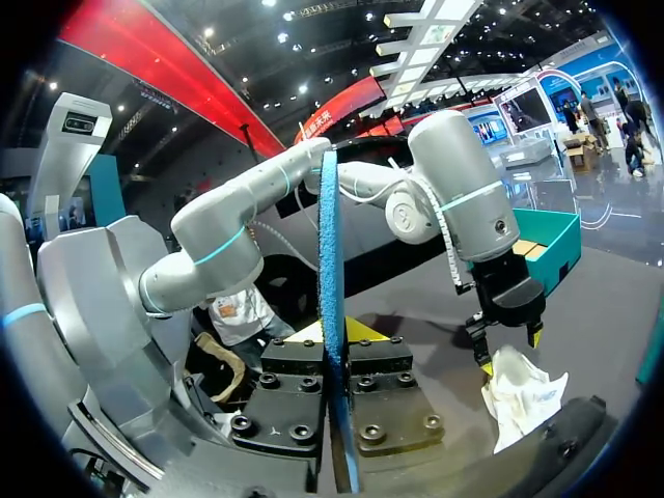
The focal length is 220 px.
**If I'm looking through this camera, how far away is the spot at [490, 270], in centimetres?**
About 22.1 cm.

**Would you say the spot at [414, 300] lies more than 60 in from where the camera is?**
No.

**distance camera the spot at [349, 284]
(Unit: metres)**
About 2.808 m.

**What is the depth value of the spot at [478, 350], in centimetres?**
About 24.0 cm.

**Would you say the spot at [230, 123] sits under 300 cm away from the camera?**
No.

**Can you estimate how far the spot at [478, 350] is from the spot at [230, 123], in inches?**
About 241.5 in.

